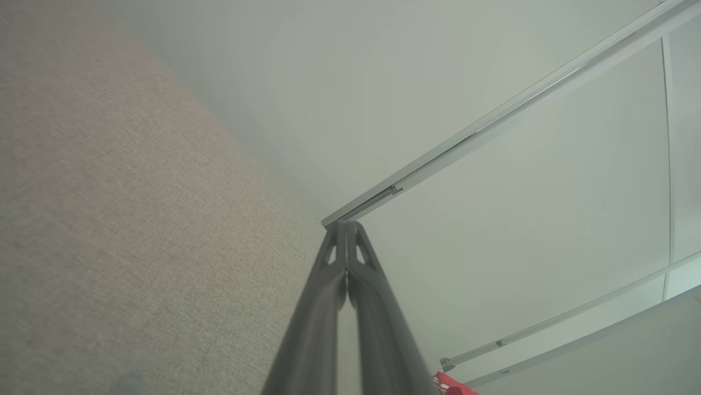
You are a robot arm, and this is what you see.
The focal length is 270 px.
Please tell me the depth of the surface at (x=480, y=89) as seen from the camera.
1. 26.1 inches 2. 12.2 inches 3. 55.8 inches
1

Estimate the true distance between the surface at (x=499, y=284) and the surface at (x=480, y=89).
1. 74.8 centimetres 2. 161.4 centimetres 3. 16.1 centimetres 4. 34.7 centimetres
1

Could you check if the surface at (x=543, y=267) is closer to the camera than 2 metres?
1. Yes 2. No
1

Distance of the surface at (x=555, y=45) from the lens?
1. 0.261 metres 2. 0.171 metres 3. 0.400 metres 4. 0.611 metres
4

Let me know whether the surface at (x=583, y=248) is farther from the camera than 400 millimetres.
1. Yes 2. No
1

